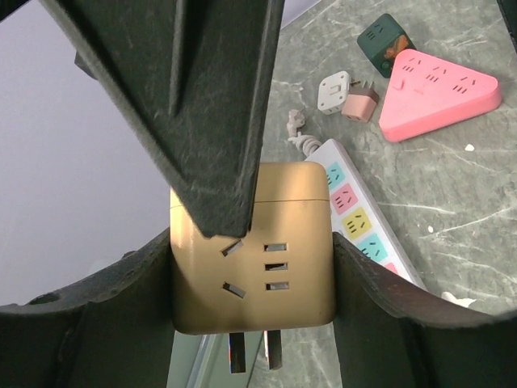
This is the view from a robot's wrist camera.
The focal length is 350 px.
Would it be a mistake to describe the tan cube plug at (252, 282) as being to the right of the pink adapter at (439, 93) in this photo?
yes
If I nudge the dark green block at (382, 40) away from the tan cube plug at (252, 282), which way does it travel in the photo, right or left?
right
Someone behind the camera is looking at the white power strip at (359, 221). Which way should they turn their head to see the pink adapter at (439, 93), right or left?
right
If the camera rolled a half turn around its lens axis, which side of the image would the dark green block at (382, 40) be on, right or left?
left
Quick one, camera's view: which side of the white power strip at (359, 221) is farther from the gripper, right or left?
right
